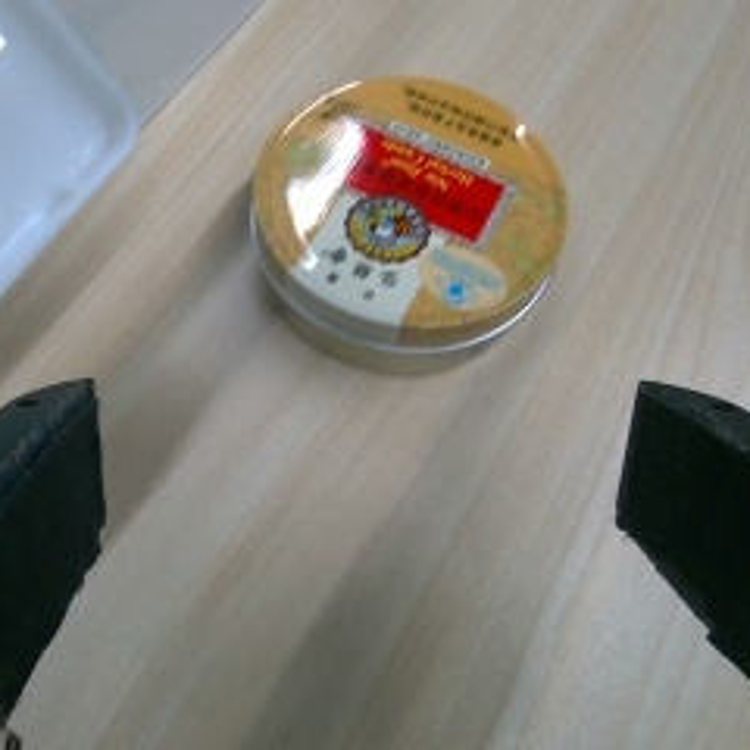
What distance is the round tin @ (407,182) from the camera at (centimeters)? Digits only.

15.2

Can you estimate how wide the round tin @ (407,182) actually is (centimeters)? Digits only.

6.8

